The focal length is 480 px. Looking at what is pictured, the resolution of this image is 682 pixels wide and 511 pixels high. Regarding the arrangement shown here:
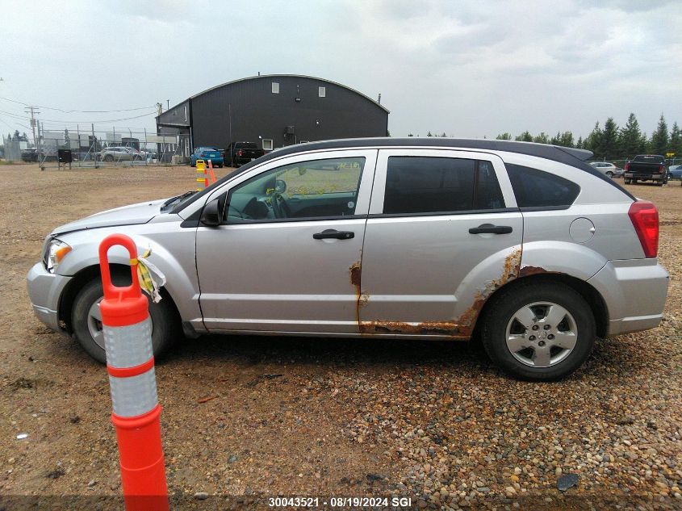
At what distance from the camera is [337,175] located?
367 centimetres

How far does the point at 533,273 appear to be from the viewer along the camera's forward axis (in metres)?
3.30

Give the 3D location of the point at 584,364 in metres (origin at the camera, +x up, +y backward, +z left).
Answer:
(-0.87, -3.81, -1.94)

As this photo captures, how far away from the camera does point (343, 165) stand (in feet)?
11.9

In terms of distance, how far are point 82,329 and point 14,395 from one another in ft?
2.02

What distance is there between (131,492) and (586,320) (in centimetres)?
297

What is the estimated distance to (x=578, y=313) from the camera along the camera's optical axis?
132 inches

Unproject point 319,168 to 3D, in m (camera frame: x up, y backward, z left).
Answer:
(0.67, -3.68, 0.17)

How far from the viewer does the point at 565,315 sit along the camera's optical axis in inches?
132

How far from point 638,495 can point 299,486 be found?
170 cm

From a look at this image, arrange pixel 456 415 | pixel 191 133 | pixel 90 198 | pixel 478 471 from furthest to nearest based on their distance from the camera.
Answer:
pixel 191 133
pixel 90 198
pixel 456 415
pixel 478 471

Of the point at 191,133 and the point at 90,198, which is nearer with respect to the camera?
the point at 90,198

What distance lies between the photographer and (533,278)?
3389 millimetres

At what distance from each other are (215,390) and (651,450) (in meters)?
2.77

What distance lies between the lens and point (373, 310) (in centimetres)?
350

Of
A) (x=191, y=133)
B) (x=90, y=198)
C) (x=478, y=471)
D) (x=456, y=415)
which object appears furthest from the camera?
(x=191, y=133)

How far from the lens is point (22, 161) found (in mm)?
43281

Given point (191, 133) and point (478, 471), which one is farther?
point (191, 133)

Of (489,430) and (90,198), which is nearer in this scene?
(489,430)

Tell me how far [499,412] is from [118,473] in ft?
7.57

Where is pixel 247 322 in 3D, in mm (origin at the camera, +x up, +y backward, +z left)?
(-507, -3627, 708)

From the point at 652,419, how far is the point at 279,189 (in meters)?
3.00

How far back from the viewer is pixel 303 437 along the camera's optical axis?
2.88 meters
